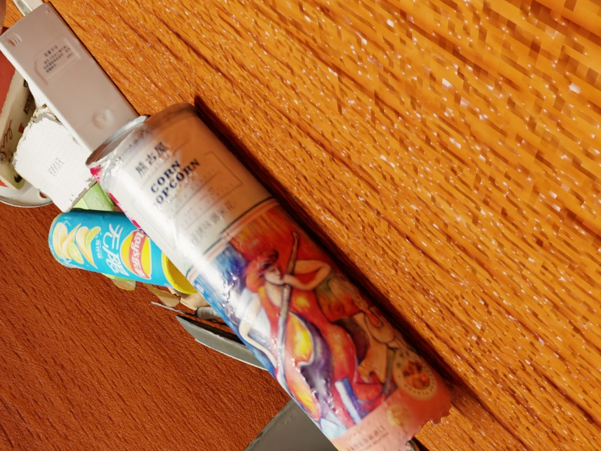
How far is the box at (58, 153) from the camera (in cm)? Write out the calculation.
Edges: (24, 130), (89, 189)
Actual size across the line of sight: about 8.9 cm
Size in the image = sqrt((89 - 24)^2 + (189 - 130)^2) = 88 px
Focal length: about 670 px
Distance = focal length * actual size / size in the image = 670 * 8.9 / 88 = 67.8 cm
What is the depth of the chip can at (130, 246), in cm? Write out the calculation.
Edges: (51, 253), (192, 285)
Actual size across the line of sight: about 14.8 cm
Size in the image = sqrt((192 - 51)^2 + (285 - 253)^2) = 145 px
Distance = focal length * actual size / size in the image = 670 * 14.8 / 145 = 68.4 cm
